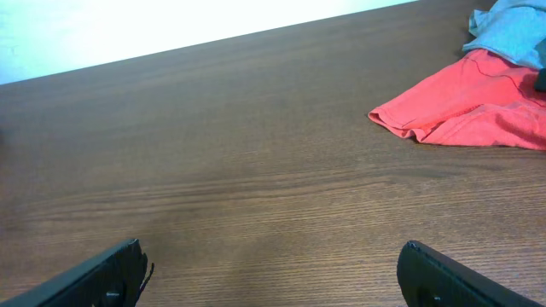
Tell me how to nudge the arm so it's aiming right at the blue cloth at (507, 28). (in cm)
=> 29.7 cm to the right; 7.0 cm up
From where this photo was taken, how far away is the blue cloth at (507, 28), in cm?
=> 34.8 cm
